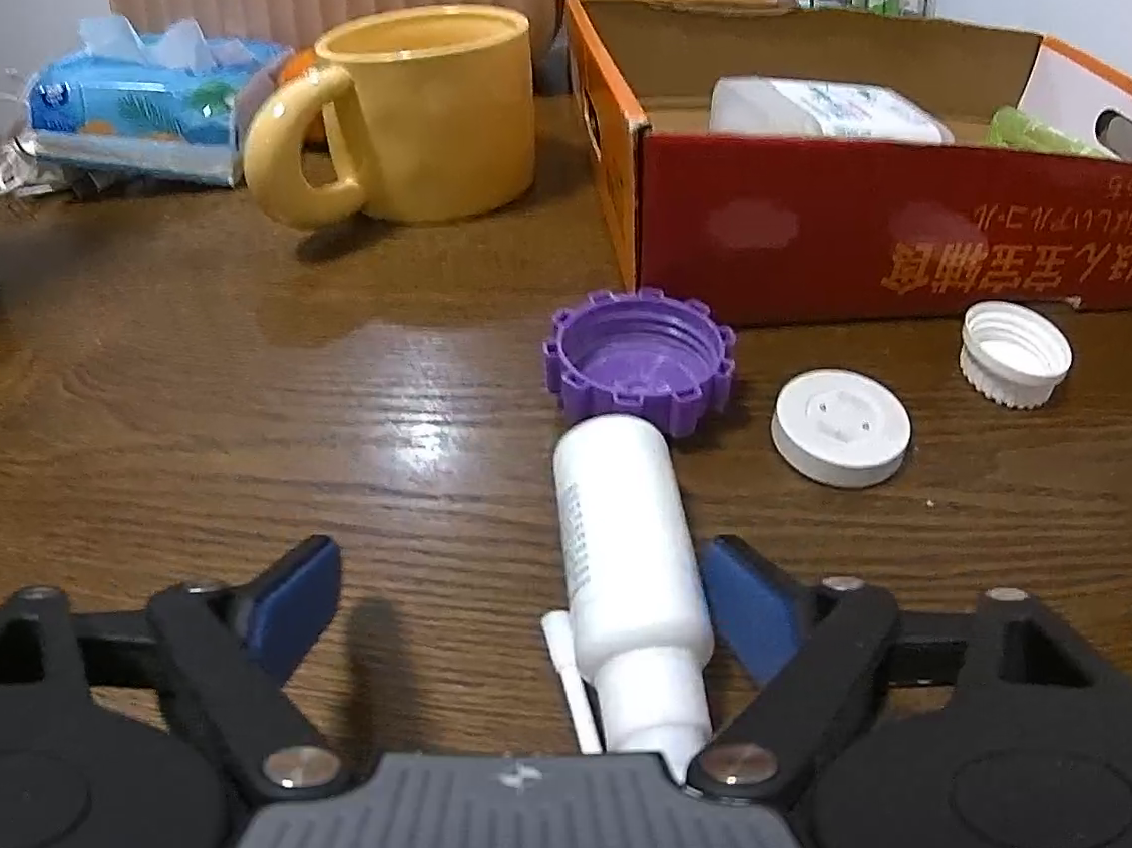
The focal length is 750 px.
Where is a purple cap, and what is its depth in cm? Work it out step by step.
Position in the image: (643, 361)
Endpoints: (543, 347), (736, 375)
Apparent size = sqrt((736 - 543)^2 + (375 - 347)^2) = 195 px
True size: about 5.5 cm
Depth = focal length * true size / apparent size = 750 * 5.5 / 195 = 21.2 cm
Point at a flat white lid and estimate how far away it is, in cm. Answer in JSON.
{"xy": [841, 426], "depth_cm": 19.7}
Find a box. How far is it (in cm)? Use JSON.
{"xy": [927, 237], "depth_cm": 22.5}
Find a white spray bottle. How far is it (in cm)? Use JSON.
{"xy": [627, 548], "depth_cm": 14.9}
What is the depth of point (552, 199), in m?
0.336
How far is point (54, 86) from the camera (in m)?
0.333
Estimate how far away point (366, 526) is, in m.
0.191
